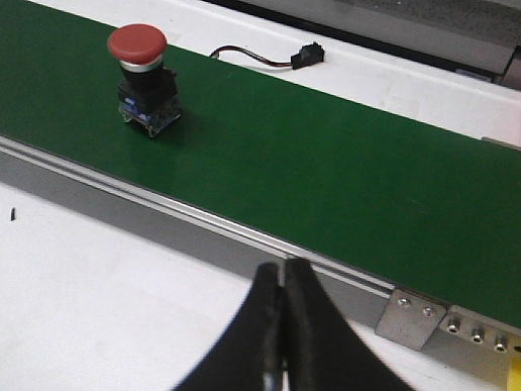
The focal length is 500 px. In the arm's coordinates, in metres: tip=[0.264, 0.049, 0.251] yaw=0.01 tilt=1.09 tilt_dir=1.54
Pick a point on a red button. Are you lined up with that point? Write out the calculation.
Red button: at (133, 43)
Spot straight below the gripper: below the picture
Error right in the picture ≈ -0.091 m
Error up in the picture ≈ 0.216 m
Picture right, in the arm's axes = (cos(yaw), sin(yaw)) = (cos(0.01), sin(0.01)) = (1.000, 0.010)
Picture up, in the arm's axes = (-sin(yaw), cos(yaw)) = (-0.010, 1.000)
Move = error right · picture right + error up · picture up = -0.091 · (1.000, 0.010) + 0.216 · (-0.010, 1.000) = (-0.093, 0.215) m
New position = tip + move = (0.264, 0.049) + (-0.093, 0.215) = (0.171, 0.264) m
Length of the move = √((-0.093)² + 0.215²) = 0.234 m
Lined up (within 0.02 m)? 0.234 ≥ 0.02, so no
